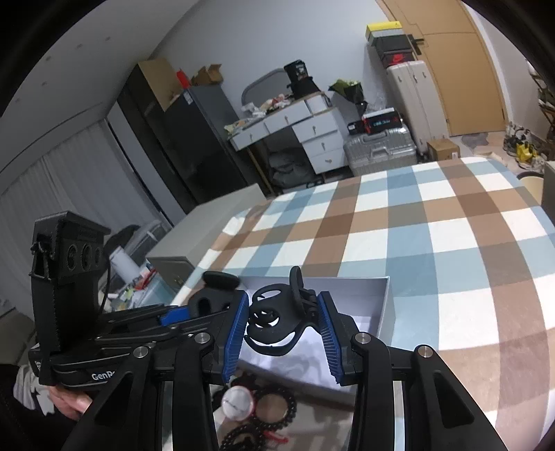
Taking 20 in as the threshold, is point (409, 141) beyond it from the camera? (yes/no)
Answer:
yes
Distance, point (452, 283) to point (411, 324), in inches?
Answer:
~2.6 in
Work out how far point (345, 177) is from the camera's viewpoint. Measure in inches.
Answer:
~65.6 in
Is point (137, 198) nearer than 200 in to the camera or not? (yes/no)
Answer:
yes
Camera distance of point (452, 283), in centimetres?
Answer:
~17.3 cm
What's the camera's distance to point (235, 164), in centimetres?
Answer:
~193.9 cm
